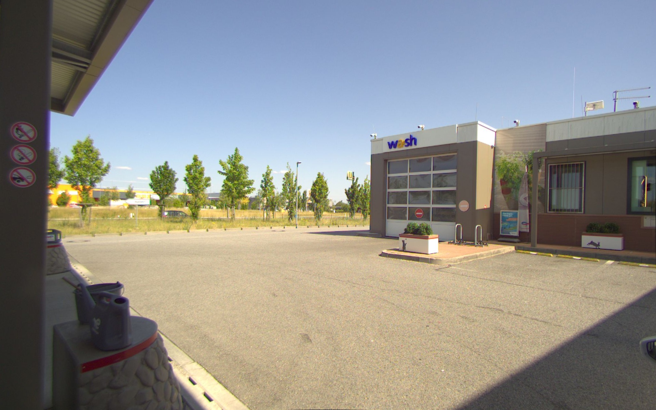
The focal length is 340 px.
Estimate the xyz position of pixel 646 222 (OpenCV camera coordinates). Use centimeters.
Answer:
(985, 45, 1050)

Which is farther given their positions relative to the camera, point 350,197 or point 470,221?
point 350,197

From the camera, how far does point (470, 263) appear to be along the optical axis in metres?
8.23

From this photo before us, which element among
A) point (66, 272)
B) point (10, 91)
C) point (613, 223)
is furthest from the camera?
point (613, 223)

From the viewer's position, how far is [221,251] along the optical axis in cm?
1018

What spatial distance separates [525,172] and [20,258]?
16321 mm

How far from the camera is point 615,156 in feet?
36.3

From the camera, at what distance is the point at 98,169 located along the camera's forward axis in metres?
20.6

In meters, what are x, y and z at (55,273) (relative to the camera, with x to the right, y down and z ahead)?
(-5.64, 1.30, 6.91)

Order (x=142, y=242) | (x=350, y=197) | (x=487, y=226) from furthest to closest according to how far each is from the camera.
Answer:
(x=350, y=197) → (x=487, y=226) → (x=142, y=242)

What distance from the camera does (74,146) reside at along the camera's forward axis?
1977cm

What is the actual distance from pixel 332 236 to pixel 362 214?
91.2 ft

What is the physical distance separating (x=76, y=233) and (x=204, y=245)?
26.7ft

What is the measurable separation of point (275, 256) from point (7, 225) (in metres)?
7.83

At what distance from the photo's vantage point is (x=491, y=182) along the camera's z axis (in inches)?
542

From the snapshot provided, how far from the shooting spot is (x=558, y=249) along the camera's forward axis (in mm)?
10574

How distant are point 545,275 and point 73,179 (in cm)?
2342

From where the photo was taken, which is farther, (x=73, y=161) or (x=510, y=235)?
(x=73, y=161)

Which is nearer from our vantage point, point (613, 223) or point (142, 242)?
point (613, 223)

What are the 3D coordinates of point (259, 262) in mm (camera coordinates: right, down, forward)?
(-1766, 1313, 8324)

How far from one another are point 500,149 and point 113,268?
13.7 m

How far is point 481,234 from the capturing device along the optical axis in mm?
13271

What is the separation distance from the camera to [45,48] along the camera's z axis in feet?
5.51
